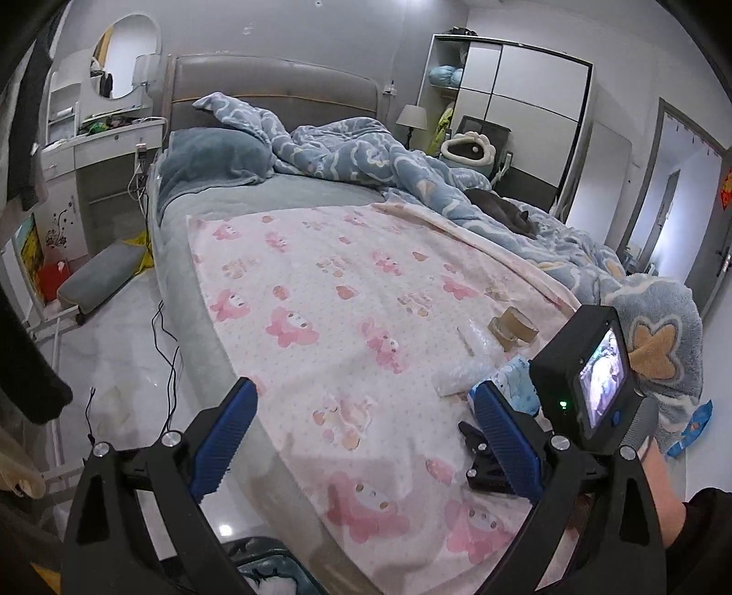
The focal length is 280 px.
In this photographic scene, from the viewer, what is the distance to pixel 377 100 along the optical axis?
174.0cm

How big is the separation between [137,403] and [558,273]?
1.03 metres

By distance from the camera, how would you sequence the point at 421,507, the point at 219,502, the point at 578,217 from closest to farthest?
1. the point at 421,507
2. the point at 219,502
3. the point at 578,217

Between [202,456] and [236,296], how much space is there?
30.4 centimetres

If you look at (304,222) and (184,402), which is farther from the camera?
(184,402)

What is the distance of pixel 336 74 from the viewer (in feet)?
4.71

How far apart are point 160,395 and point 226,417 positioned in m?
0.76

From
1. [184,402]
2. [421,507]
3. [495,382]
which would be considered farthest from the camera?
[184,402]

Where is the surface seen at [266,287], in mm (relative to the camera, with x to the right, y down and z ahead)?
(-129, -21, 359)

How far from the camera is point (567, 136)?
4.481ft

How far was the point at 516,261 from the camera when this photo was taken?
1.423 feet

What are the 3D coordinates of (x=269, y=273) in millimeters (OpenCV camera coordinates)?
(-135, -43, 387)

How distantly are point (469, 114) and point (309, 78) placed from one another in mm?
1362

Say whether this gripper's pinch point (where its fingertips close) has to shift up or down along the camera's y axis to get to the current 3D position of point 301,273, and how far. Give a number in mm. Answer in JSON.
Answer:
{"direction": "up", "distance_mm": 78}

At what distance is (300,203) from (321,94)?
4.390 feet

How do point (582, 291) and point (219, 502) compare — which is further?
point (219, 502)

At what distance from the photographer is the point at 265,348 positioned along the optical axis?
28.2 cm

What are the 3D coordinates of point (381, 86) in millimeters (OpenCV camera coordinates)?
(145, -1753, 1783)

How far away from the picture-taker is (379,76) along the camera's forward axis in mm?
1715

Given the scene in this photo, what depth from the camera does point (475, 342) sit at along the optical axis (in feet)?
1.02

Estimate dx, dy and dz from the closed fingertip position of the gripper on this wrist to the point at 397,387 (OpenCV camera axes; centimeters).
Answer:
(3.3, 4.7, 13.5)

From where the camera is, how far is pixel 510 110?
1.61m

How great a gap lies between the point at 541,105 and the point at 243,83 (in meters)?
2.06

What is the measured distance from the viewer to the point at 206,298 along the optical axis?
331mm

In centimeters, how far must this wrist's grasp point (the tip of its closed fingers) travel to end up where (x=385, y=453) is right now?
11.8

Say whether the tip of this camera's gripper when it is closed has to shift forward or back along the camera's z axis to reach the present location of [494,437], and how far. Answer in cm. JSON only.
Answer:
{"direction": "back", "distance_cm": 4.2}

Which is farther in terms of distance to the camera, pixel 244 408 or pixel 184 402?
pixel 184 402
